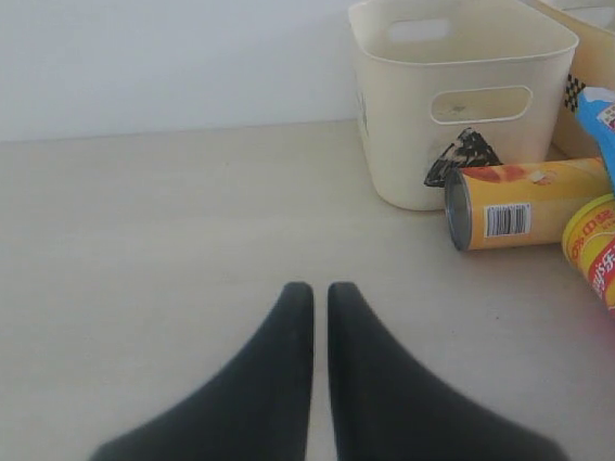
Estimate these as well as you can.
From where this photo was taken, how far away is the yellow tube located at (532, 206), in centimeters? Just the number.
40.3
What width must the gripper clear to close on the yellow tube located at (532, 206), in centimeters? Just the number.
6.4
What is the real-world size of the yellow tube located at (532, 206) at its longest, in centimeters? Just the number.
11.3
